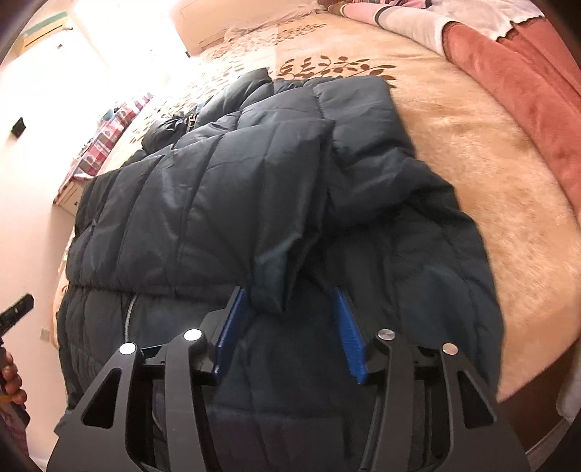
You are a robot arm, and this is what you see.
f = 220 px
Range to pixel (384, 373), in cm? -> 6.1 cm
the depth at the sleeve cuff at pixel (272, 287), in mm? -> 125 mm
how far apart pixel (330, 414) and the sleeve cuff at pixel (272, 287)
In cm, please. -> 8.3 cm
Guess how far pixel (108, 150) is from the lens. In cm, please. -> 114.9 cm
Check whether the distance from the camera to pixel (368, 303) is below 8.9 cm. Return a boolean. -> False
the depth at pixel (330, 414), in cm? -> 9.6 cm
